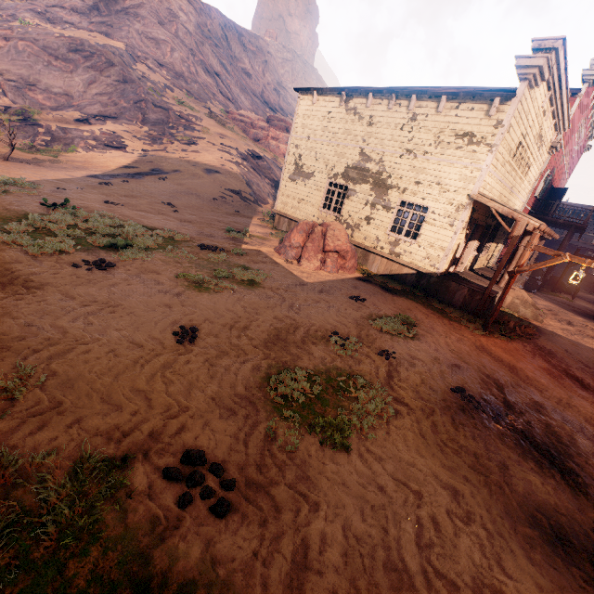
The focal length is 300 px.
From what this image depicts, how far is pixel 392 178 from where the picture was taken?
496 inches

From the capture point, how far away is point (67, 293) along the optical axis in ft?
18.8

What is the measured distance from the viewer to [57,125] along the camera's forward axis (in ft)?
78.1

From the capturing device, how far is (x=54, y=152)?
70.8 ft

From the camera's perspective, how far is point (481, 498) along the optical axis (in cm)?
384

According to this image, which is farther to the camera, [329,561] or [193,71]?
[193,71]

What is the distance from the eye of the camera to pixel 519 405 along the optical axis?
625 centimetres

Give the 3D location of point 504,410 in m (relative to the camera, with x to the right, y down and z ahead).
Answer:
(4.13, 2.27, 5.92)

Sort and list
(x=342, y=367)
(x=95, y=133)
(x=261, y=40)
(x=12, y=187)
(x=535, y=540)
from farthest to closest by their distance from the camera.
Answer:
1. (x=261, y=40)
2. (x=95, y=133)
3. (x=12, y=187)
4. (x=342, y=367)
5. (x=535, y=540)

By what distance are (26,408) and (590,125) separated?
36531 mm

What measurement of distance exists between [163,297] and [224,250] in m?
4.65

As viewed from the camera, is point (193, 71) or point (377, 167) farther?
point (193, 71)

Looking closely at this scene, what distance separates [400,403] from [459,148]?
999 cm

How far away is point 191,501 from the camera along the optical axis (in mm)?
2900

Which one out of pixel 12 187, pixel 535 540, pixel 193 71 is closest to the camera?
pixel 535 540

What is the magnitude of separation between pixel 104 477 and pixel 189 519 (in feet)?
2.93

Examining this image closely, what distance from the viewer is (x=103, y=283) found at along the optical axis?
651cm

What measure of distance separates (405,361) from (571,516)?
3359 millimetres

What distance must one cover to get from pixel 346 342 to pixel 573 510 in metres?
4.20

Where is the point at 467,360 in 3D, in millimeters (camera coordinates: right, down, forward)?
(4355, 1626, 7594)

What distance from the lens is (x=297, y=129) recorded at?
1577 cm

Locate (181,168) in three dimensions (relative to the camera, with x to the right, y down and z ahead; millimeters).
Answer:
(-8620, -9590, 22156)

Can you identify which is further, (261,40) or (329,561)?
(261,40)
